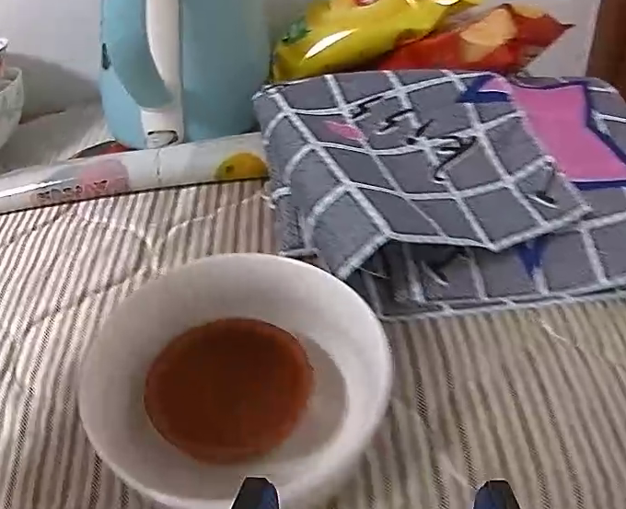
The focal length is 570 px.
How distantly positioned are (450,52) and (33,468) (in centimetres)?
38.2

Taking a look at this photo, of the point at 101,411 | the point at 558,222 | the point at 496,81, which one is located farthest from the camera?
the point at 496,81

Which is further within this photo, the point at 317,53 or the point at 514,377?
the point at 317,53

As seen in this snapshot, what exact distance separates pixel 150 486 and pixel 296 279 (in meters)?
0.110

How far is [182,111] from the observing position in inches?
16.13

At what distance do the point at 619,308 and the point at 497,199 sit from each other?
0.330 feet

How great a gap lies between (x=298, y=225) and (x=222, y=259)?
0.089 metres

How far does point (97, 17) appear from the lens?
504 millimetres

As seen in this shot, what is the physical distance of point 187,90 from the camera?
40.3 centimetres

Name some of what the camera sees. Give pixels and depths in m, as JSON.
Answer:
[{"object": "smaller brown saucer", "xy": [228, 402], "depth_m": 0.216}, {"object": "white ceramic bowl", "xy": [346, 322], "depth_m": 0.232}]

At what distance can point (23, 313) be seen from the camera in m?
0.319

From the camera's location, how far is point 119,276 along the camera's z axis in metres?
0.338

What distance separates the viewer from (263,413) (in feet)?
0.697

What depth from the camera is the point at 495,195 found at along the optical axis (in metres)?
0.334

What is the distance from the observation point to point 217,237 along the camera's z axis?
1.188 feet

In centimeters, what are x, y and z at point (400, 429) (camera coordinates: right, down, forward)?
(4.0, 8.0, 25.0)

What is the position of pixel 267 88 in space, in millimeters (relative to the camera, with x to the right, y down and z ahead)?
(-33, -115, 381)

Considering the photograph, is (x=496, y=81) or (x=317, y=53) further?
(x=317, y=53)
